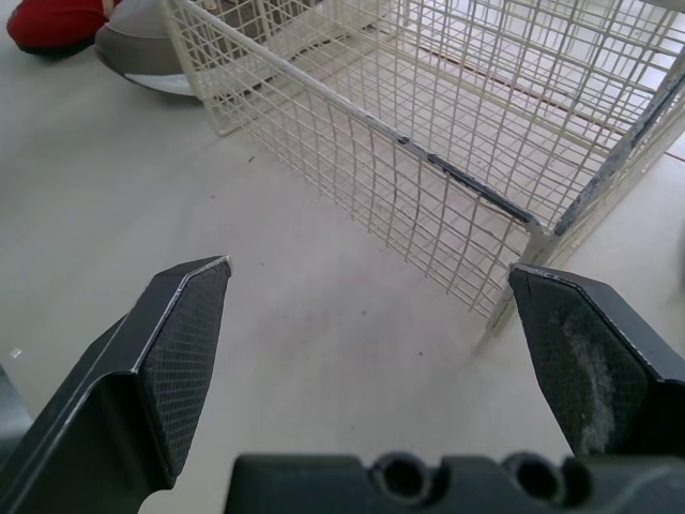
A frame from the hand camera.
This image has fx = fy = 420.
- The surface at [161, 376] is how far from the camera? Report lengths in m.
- 0.065 m
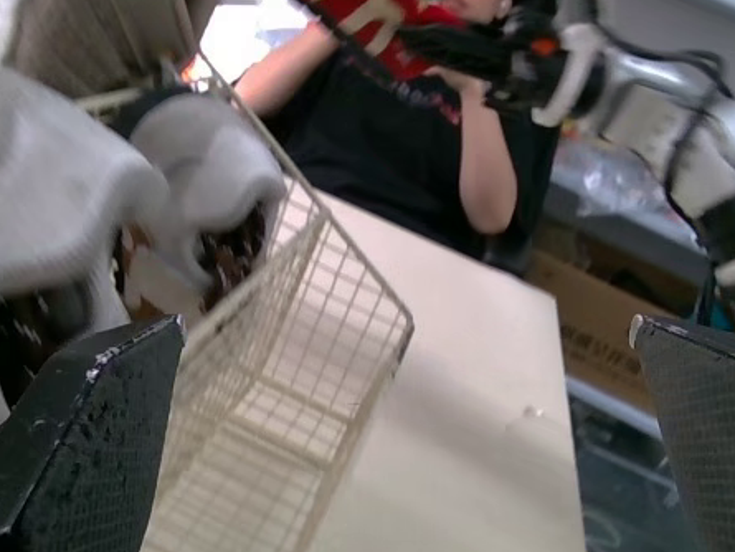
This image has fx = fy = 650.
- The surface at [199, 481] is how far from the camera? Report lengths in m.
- 0.339 m
